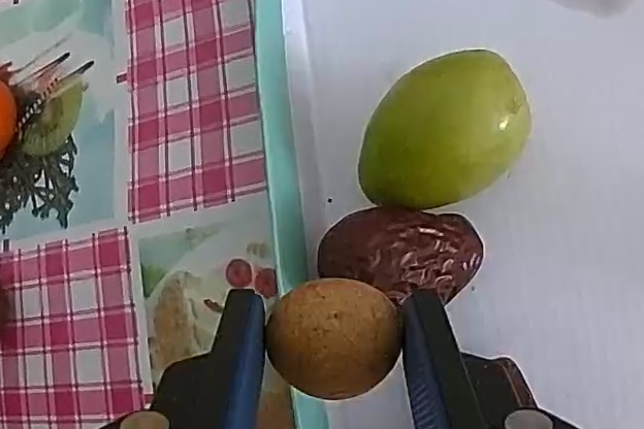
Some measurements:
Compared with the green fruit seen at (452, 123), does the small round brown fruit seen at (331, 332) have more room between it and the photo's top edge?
yes
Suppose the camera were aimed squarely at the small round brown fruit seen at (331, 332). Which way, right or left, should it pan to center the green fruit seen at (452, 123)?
right
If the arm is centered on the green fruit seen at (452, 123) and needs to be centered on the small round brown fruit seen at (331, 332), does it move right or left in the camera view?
left
